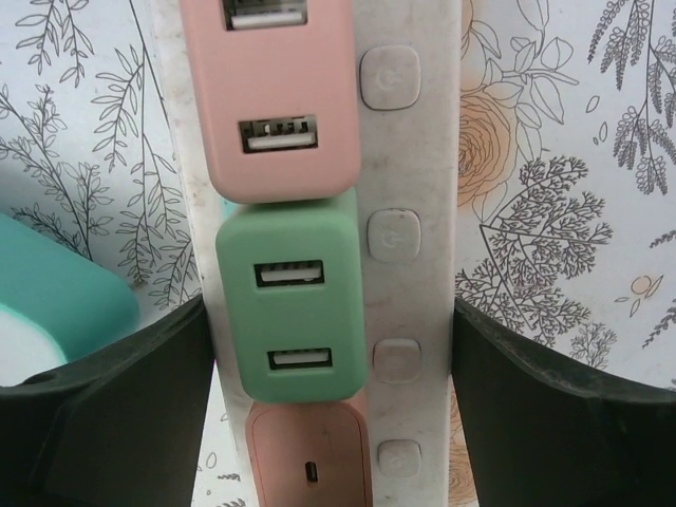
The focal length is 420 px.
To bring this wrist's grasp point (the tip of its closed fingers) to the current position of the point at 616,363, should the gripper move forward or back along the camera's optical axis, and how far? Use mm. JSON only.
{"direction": "forward", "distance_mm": 19}

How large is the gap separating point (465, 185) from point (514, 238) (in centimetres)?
2.8

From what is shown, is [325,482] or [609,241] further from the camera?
[609,241]

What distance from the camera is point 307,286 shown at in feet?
0.295

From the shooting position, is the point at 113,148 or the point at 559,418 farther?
the point at 113,148

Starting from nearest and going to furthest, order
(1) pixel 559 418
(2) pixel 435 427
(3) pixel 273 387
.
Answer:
(1) pixel 559 418 < (3) pixel 273 387 < (2) pixel 435 427

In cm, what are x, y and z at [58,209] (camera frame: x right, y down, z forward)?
(-10.3, -1.5, 15.0)

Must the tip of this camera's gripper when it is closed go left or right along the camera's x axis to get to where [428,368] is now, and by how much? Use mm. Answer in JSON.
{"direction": "right", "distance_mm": 29}

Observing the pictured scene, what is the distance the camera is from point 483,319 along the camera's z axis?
118 mm

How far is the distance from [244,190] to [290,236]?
0.013 m

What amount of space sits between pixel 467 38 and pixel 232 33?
0.085m

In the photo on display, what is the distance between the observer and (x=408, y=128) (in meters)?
0.104

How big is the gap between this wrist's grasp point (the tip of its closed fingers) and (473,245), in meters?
0.055

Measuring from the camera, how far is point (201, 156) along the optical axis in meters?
0.110

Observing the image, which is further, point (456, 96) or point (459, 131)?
point (459, 131)

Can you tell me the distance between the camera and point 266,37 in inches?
2.93

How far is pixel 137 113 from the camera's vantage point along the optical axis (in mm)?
138

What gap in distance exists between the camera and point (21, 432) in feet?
0.181

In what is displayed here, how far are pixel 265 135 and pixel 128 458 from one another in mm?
70

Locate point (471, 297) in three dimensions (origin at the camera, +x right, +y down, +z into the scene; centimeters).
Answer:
(5.1, 1.7, 15.9)

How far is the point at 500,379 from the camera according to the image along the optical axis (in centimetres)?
9.8

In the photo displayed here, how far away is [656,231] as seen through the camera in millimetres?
149

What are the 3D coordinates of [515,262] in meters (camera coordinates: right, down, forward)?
(0.065, 0.004, 0.154)

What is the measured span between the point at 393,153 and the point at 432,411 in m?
0.083

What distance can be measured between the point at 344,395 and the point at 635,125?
5.09 inches

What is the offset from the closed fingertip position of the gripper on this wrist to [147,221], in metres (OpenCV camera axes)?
(-0.069, -0.030, 0.002)

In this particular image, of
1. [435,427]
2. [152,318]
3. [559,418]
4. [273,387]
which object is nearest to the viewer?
[559,418]
